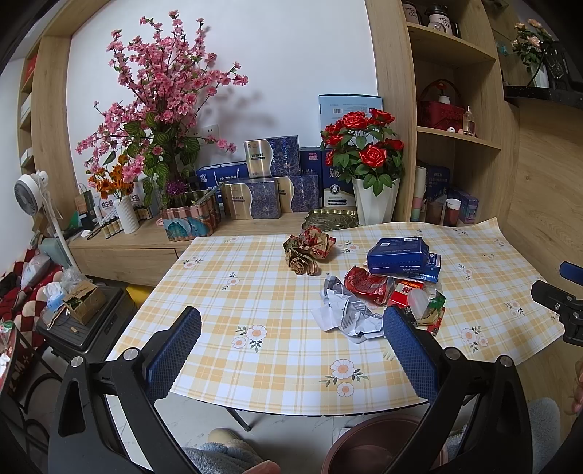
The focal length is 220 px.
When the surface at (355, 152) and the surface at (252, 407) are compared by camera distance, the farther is the surface at (355, 152).
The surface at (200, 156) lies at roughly 103.8 centimeters from the camera.
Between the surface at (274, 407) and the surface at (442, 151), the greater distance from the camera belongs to the surface at (442, 151).
